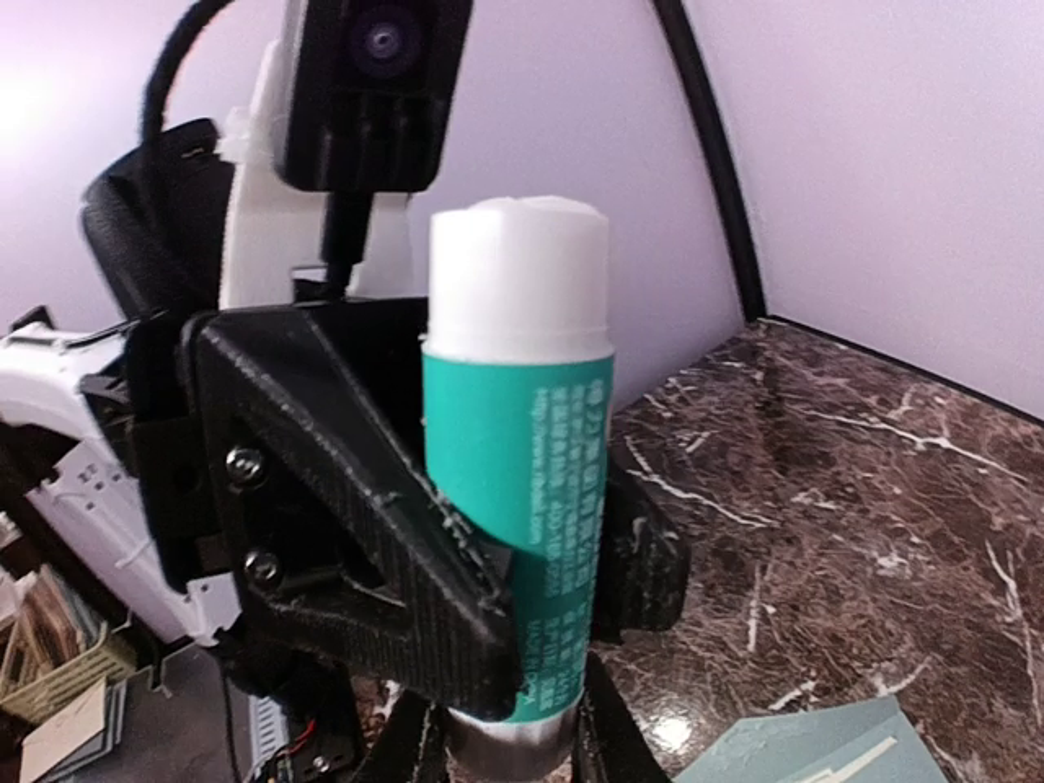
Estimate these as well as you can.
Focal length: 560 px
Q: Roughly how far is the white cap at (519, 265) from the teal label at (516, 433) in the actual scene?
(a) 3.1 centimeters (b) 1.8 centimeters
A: b
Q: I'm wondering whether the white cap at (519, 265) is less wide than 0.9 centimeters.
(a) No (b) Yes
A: a
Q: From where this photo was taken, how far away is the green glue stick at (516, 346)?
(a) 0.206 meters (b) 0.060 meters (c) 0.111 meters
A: b
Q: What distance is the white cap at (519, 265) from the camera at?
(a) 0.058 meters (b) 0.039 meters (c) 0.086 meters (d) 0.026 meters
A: a
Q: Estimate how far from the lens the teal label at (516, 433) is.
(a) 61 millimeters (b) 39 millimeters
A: a
